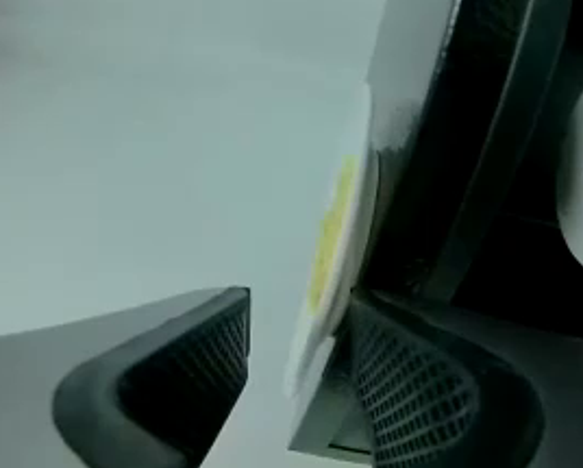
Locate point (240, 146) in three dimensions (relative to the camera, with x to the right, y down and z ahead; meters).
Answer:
(-0.133, -0.217, 0.814)

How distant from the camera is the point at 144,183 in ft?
2.44

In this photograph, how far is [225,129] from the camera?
0.84 meters

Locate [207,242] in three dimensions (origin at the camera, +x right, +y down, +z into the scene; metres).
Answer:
(-0.173, 0.022, 0.691)

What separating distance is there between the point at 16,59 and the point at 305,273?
52.13 inches

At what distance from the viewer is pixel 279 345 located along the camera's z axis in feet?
2.00

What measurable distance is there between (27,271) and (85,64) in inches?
28.60

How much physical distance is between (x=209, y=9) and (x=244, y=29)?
0.364 feet

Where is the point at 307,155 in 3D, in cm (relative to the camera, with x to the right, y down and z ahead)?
(4.1, -19.5, 81.5)

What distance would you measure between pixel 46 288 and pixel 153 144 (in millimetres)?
420

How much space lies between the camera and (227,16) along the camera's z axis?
0.73 metres

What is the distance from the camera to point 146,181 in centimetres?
74.6

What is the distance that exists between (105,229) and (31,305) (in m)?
0.22

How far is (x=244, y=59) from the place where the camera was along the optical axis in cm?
81.3

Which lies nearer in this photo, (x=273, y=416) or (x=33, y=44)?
(x=273, y=416)

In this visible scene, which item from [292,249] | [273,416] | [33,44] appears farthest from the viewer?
[33,44]

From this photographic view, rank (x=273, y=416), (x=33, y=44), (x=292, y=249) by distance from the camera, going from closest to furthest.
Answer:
(x=273, y=416)
(x=292, y=249)
(x=33, y=44)

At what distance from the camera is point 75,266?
63.5 cm

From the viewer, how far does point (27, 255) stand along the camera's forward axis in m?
0.63

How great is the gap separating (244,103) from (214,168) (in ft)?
0.80

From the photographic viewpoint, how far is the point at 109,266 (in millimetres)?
645

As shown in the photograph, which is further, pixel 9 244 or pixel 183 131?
pixel 183 131
